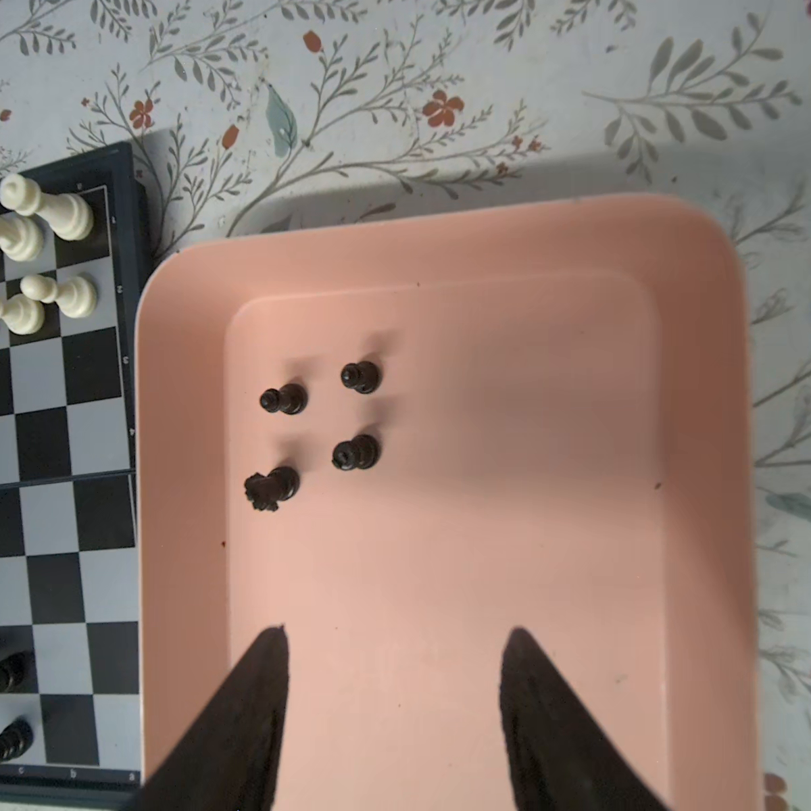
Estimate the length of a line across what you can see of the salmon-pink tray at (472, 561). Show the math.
Real span ≈ 18.6 cm
Edges: (139, 513), (751, 503)
Span in the image = √((751 − 139)² + (513 − 503)²) = 612 px
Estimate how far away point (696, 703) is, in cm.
14.2
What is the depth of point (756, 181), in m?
0.153
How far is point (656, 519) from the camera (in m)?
0.157
